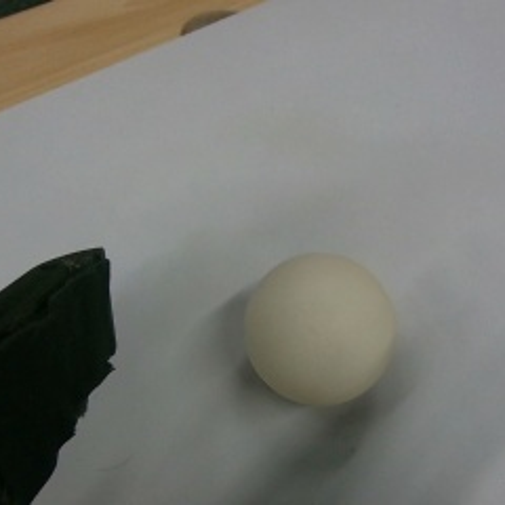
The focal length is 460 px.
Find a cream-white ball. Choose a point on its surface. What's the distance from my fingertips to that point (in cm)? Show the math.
Where the fingertips would meet: pixel (324, 283), depth ≈ 11.4 cm
Cream-white ball: pixel (318, 329), depth ≈ 10.7 cm
Ahead = object depth − fingertip depth = 10.7 − 11.4 = -0.7 cm
Right of the fingertips ≈ -0.2 cm
Down from the fingertips ≈ 1.0 cm
Straight-line distance = √(ahead² + right² + down²) = √((-0.7)² + (-0.2)² + 1.0²) = 1.2 cm
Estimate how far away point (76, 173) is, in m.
0.170
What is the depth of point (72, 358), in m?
0.075
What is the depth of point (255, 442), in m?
0.125
